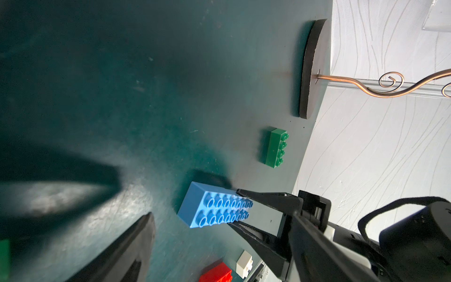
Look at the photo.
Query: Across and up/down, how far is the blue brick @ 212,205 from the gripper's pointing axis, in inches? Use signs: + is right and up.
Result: (-0.4, -1.1)
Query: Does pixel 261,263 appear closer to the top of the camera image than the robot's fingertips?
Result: no
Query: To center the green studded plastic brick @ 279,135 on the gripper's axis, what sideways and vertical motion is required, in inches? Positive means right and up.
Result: (3.7, -1.2)
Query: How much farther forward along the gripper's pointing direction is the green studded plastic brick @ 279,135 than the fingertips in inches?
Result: 7.0
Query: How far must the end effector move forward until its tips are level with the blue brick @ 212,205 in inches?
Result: 1.5
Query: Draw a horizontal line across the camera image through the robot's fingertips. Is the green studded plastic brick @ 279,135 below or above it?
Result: above
